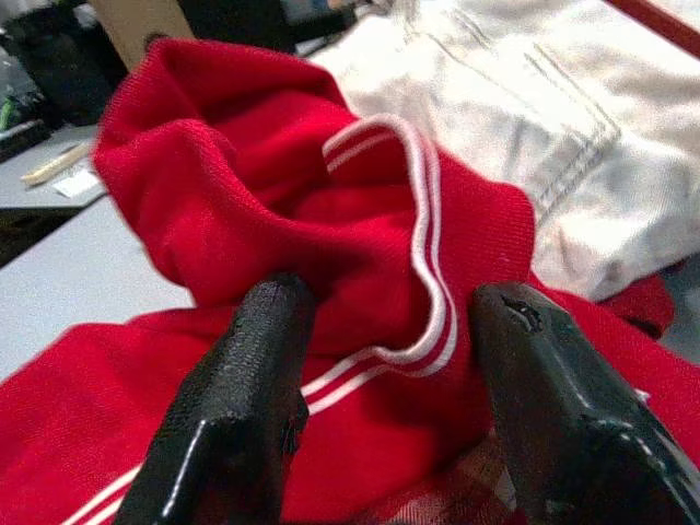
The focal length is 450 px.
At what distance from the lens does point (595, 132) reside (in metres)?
0.210

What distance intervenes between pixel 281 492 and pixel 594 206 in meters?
0.185

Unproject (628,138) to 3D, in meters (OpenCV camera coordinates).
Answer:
(0.130, -0.059, 0.208)

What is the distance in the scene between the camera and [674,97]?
0.205 m

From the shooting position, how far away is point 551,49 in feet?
0.799

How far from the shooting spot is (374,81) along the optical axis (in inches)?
10.04

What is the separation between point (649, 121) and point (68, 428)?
0.899 feet

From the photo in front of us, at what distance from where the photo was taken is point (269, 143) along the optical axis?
0.498 feet

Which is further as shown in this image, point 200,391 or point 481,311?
point 481,311

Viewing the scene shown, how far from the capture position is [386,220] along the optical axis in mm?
105

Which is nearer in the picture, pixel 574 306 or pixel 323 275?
pixel 323 275

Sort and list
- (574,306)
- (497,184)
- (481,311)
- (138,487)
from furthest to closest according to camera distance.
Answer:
(574,306)
(497,184)
(481,311)
(138,487)

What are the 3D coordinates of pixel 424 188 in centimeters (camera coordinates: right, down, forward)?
(1.6, -1.6, 9.9)

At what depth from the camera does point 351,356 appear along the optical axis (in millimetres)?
117

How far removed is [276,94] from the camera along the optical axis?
16.6 cm

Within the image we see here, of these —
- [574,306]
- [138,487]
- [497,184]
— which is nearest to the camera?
[138,487]

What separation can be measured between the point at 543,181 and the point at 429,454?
0.144m

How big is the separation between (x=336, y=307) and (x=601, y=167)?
16.5cm

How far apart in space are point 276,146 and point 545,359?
0.114 metres

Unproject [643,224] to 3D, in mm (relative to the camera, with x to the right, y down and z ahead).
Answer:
(122, -16, 184)

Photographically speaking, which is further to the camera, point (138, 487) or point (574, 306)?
point (574, 306)

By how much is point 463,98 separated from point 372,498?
191 mm

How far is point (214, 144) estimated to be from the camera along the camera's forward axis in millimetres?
114
